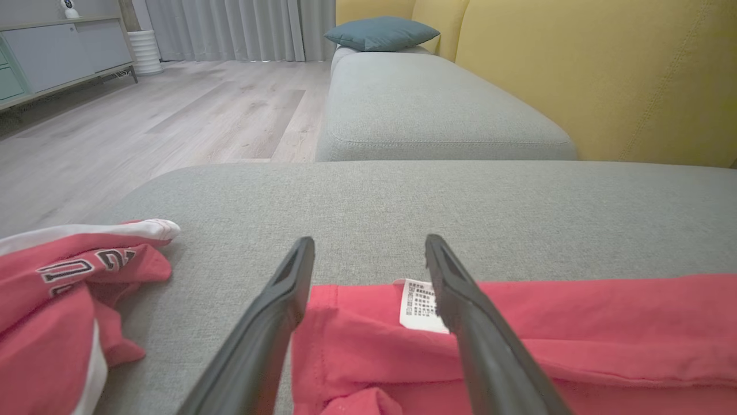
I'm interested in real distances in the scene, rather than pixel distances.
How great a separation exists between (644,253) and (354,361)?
263 millimetres

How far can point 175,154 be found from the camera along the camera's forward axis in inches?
48.32

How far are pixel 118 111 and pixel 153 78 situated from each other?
1041 millimetres

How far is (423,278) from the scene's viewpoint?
212mm

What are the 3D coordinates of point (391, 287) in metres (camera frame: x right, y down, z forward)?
(0.015, 0.043, 0.180)

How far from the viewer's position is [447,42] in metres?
1.470

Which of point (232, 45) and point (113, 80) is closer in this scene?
point (113, 80)

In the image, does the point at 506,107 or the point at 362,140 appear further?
the point at 506,107

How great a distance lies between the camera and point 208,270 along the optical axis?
0.222m

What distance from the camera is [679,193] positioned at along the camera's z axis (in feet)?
1.059

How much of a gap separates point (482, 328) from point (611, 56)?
763 mm

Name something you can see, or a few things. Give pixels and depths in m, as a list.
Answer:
- red hem [575, 322]: 0.174 m
- label [417, 305]: 0.157 m
- teal pillow [380, 32]: 1.433 m
- wooden floor [172, 116]: 1.636 m
- yellow backrest [604, 70]: 0.563 m

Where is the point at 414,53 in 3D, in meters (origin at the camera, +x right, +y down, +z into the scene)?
(0.228, -0.832, 1.387)

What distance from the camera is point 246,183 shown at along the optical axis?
0.339 meters

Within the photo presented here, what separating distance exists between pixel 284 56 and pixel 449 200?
12.065 ft

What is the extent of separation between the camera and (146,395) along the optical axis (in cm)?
15.0

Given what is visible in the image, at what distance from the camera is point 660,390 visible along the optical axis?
142 mm

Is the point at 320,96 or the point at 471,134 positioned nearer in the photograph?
the point at 471,134
